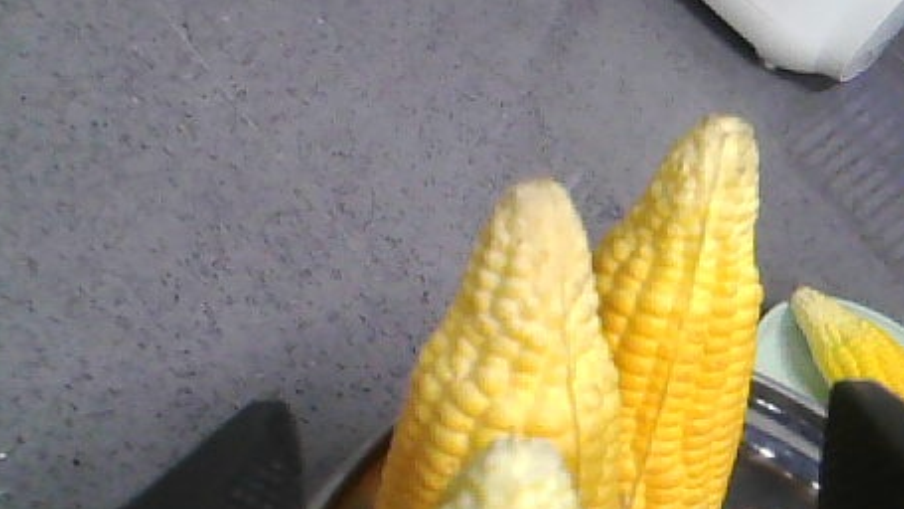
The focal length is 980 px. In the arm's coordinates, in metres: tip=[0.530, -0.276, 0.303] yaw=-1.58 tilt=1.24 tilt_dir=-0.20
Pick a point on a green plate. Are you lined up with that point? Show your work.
Green plate: pixel (783, 358)
Going straight down, the gripper lands at: (538, 478)
Error right in the image ≈ 0.247 m
Error up in the image ≈ 0.244 m
Image right, in the arm's axes = (cos(yaw), sin(yaw)) = (cos(-1.58), sin(-1.58)) = (-0.009, -1.000)
Image up, in the arm's axes = (-sin(yaw), cos(yaw)) = (1.000, -0.009)
Move = error right * image right + error up * image up = 0.247 * (-0.009, -1.000) + 0.244 * (1.000, -0.009) = (0.242, -0.249) m
Goal = tip + move = (0.530, -0.276) + (0.242, -0.249) = (0.772, -0.525) m
Length of the move = sqrt(0.242^2 + (-0.249)^2) = 0.347 m
Lined up (within 0.02 m)? 0.347 >= 0.02, so no
